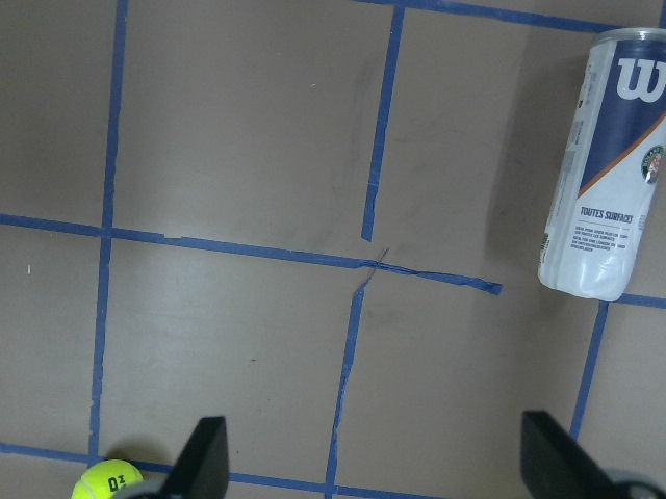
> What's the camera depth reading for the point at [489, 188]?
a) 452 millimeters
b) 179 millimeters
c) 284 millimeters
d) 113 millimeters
a
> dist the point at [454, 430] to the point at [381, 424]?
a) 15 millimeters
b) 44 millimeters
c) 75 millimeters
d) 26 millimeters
c
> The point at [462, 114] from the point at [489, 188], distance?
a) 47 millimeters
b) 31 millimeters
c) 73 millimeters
c
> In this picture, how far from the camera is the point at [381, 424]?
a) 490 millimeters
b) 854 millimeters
a
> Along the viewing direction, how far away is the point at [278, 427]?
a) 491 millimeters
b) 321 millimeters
a
